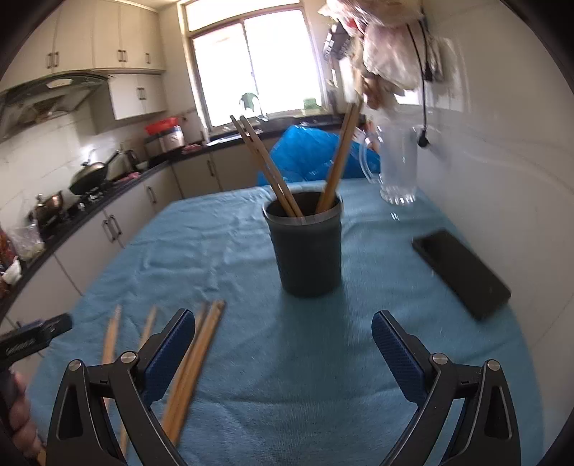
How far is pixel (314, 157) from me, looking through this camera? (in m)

Depth: 0.756 metres.

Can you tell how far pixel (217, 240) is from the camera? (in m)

0.385 metres from the camera.

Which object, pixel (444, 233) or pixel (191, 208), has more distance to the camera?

Pixel (191, 208) is more distant.

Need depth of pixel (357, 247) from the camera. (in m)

Somewhere near 0.304 metres.

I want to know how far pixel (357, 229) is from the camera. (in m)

0.340 metres, roughly.

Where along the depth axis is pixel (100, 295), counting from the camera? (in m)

Looks like 0.302 metres.

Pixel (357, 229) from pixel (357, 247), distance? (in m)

It comes to 0.049 metres.

